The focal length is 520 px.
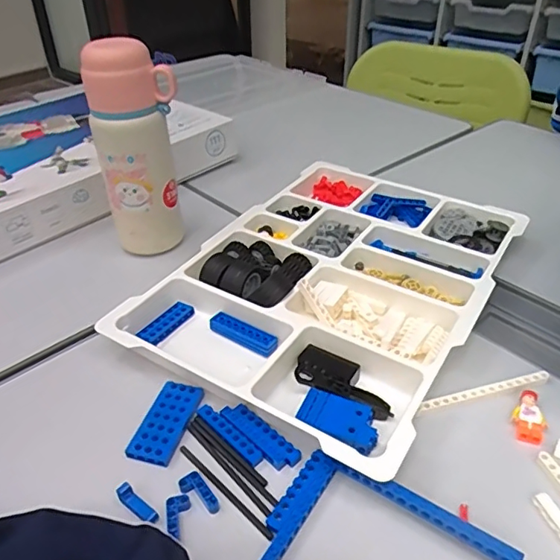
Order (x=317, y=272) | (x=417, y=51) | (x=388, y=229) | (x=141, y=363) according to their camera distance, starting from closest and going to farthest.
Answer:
(x=141, y=363) < (x=317, y=272) < (x=388, y=229) < (x=417, y=51)

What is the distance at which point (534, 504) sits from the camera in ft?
1.104

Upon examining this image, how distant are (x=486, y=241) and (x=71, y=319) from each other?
0.462 metres

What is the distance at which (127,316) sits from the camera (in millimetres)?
449

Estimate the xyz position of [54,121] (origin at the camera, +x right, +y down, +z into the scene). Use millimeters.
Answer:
(-309, -217, 714)

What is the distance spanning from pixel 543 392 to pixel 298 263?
237 millimetres

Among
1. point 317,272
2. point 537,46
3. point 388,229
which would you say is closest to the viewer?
point 317,272

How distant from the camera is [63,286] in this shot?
56.4cm

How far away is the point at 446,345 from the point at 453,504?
121mm

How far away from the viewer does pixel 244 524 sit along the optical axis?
13.08 inches

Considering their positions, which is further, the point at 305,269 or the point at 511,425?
the point at 305,269

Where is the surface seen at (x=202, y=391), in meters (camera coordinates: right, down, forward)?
(-0.061, 0.088, 0.412)

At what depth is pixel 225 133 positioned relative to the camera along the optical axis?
728 millimetres

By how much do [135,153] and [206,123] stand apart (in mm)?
242

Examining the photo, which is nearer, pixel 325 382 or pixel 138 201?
pixel 325 382

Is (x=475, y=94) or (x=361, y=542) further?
(x=475, y=94)

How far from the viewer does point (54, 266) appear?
555 millimetres

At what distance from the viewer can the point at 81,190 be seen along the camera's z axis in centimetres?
58.3

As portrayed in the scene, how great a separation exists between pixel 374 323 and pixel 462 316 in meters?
0.074

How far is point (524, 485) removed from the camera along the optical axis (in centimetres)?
34.5

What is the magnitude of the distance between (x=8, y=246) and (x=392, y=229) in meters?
0.406

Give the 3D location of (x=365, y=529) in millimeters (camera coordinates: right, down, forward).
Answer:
(54, 157, 328)

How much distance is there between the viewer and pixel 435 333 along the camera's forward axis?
45.0 centimetres
